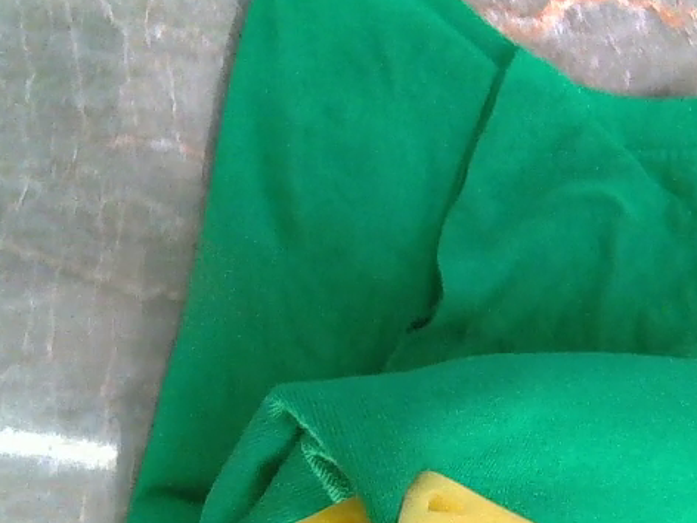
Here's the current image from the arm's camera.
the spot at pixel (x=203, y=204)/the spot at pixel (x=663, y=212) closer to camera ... the spot at pixel (x=203, y=204)
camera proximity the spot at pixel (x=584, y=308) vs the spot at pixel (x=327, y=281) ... the spot at pixel (x=327, y=281)
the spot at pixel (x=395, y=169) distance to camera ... 19.1 centimeters
